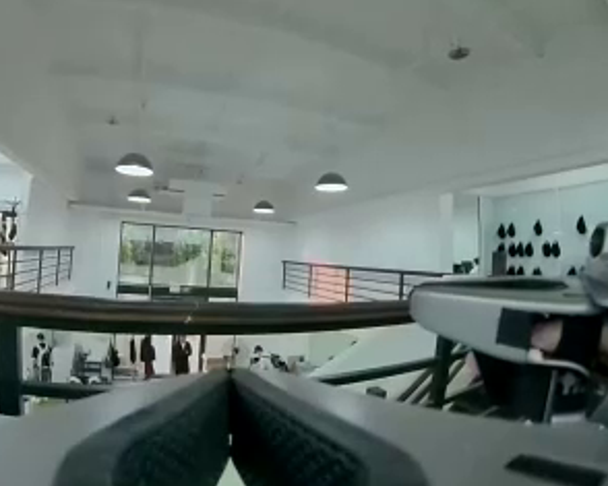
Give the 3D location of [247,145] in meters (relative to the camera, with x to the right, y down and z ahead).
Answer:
(-1.005, -1.803, 5.519)

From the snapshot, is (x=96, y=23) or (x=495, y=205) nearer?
(x=96, y=23)

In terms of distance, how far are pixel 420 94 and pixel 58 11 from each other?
4.724 metres

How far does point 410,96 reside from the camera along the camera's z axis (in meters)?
4.317

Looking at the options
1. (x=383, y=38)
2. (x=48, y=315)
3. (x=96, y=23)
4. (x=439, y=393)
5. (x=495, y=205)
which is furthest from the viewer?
(x=495, y=205)

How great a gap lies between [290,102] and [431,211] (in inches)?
108.74

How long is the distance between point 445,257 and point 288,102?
10.629 ft

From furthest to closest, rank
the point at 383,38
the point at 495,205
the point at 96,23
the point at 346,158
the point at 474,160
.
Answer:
the point at 346,158, the point at 495,205, the point at 474,160, the point at 383,38, the point at 96,23

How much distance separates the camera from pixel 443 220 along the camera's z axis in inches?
189.19

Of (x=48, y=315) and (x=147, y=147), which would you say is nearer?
(x=48, y=315)

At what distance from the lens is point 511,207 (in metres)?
4.761

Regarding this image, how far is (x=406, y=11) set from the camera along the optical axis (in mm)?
2768

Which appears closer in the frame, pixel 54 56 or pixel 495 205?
pixel 54 56

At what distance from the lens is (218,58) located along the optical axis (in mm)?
3326

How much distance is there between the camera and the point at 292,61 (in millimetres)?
3517

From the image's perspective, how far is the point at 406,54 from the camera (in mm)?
3459

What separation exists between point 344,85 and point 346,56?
0.591 meters

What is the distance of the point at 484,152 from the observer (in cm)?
399.5

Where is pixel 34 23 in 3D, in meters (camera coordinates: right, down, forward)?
(-2.795, -2.426, 2.069)

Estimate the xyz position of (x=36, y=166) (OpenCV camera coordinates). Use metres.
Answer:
(-3.673, -1.050, 3.215)

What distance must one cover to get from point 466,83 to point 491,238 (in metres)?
2.343

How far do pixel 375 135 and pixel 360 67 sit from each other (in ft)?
6.043

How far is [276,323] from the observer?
0.775 metres
